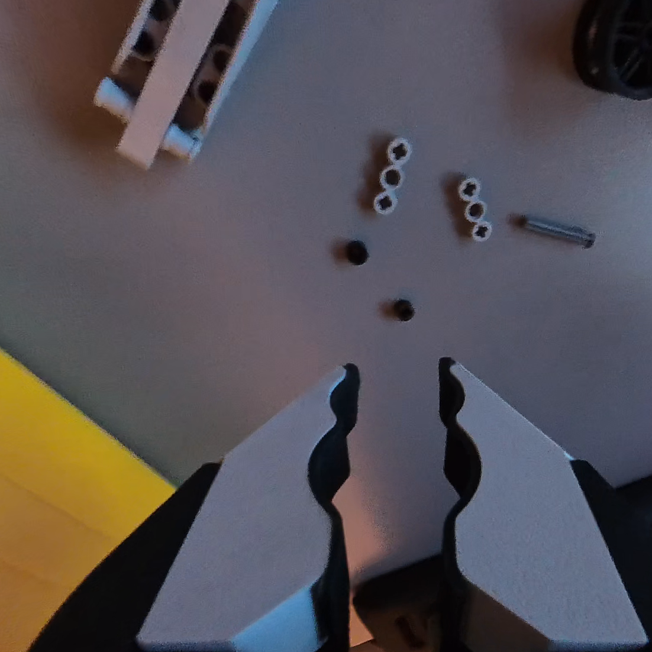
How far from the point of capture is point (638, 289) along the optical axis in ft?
0.655

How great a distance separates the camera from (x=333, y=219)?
0.572ft

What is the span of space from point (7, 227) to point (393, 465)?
0.176m

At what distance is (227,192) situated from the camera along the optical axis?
0.168m

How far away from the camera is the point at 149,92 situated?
0.137 m

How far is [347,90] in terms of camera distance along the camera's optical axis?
0.157m

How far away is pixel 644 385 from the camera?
0.750 ft

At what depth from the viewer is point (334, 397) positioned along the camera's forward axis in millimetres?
116

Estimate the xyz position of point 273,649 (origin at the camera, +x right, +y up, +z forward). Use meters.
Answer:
(-0.007, -0.046, 0.062)

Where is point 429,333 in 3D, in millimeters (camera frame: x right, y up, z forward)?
(46, -5, 201)

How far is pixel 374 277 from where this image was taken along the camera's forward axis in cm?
18.6

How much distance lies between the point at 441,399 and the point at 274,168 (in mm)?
90

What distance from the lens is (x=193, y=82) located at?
14.0cm

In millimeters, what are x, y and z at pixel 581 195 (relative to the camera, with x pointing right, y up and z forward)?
(97, 48, 177)
